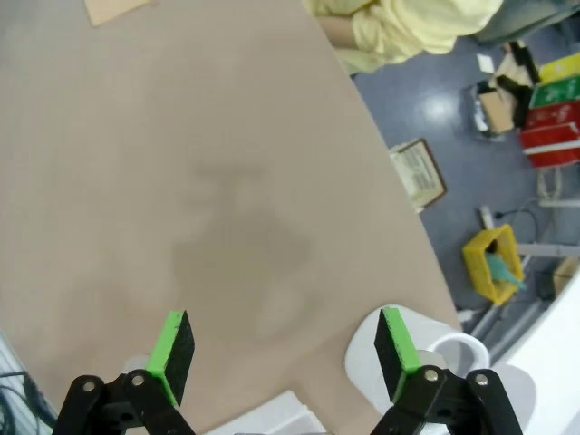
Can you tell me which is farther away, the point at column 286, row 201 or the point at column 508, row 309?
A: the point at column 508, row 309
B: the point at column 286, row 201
A: the point at column 508, row 309
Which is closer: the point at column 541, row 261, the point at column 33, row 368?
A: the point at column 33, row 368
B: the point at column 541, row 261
A: the point at column 33, row 368
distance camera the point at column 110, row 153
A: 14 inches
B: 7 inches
A: 14 inches
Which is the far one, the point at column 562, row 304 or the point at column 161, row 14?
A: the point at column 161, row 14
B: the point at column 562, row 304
B: the point at column 562, row 304
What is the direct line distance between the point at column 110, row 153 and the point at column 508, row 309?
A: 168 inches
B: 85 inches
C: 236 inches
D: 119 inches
B: 85 inches
